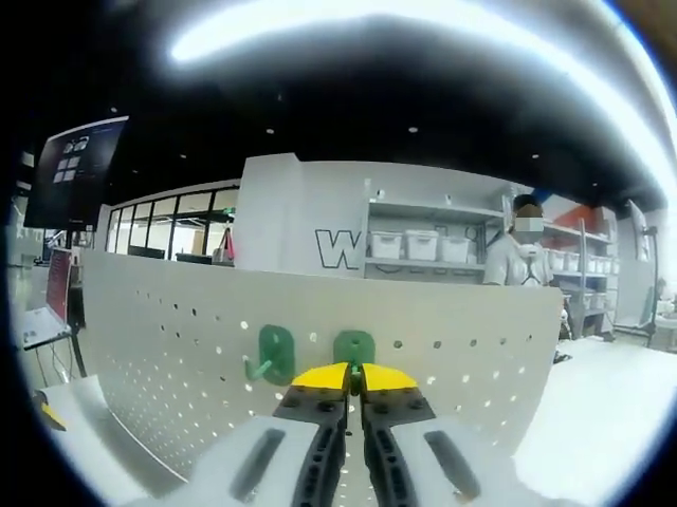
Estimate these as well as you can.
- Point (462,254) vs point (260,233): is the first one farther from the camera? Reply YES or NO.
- NO
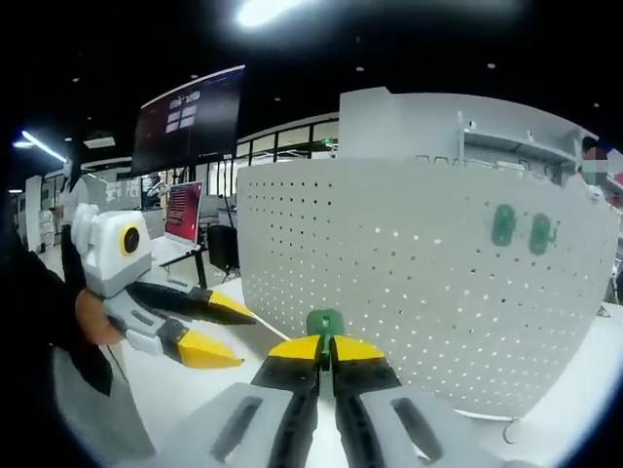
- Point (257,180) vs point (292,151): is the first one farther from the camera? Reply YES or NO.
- NO
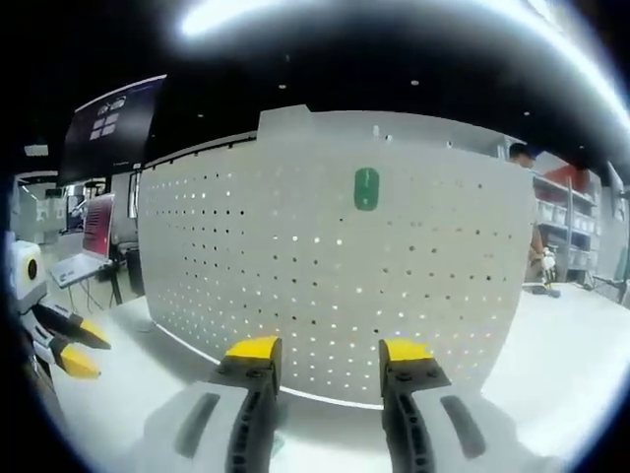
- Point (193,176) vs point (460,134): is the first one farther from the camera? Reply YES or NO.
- NO
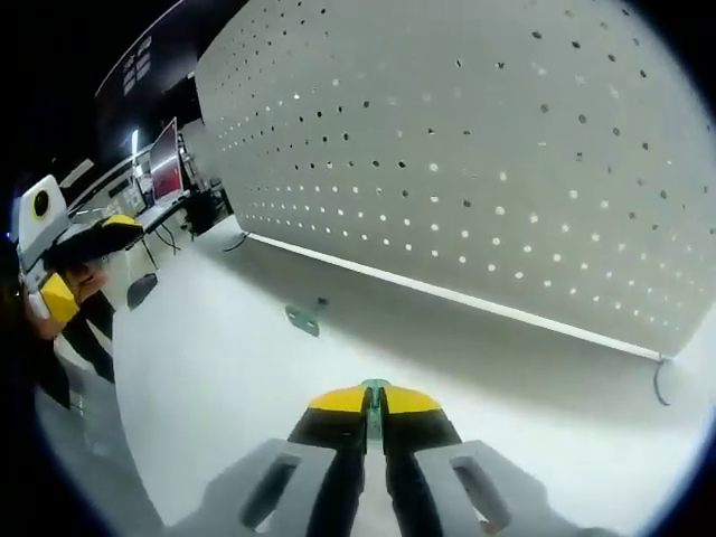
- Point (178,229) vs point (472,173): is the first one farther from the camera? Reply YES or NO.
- YES
